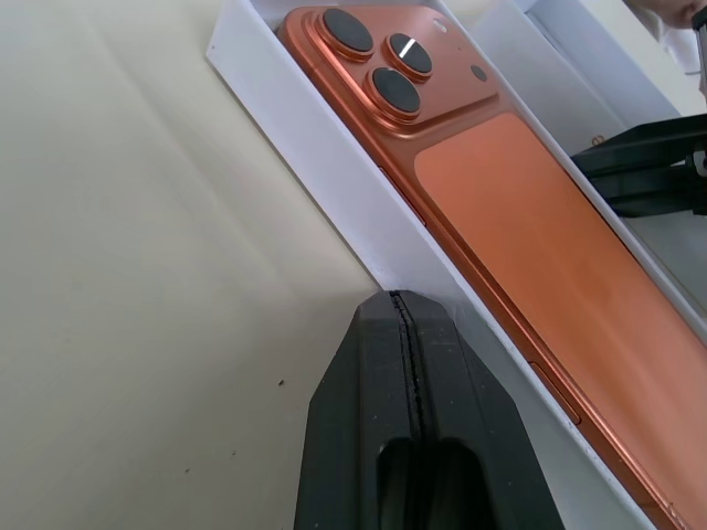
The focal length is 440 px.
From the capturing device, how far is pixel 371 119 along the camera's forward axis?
9.9cm

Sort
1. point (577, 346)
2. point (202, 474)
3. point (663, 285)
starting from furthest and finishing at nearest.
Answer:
point (663, 285)
point (577, 346)
point (202, 474)

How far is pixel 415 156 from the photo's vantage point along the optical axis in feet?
0.329

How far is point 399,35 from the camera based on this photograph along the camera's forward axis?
0.115m

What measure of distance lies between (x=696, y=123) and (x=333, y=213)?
0.141 metres

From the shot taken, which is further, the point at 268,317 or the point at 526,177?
the point at 526,177

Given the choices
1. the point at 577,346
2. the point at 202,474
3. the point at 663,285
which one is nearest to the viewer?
the point at 202,474

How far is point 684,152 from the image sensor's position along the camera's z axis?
0.504 feet

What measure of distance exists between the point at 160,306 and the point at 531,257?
0.083 m

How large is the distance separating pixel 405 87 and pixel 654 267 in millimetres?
100

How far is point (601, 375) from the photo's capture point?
0.313ft

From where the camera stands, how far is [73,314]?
2.82 inches

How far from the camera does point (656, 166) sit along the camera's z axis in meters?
0.159

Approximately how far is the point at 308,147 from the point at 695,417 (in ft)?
0.391

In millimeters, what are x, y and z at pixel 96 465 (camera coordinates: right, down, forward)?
(-38, 30, 64)

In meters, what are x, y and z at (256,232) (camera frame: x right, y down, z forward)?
(-0.021, -0.007, 0.096)

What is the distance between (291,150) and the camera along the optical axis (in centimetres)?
10.7

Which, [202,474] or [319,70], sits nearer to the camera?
[202,474]

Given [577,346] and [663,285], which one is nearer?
[577,346]

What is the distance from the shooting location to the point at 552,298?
0.100 metres

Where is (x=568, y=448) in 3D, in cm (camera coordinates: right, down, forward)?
(4.4, 3.8, 8.7)

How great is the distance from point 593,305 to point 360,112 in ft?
0.246

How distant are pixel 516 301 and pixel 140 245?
77 millimetres
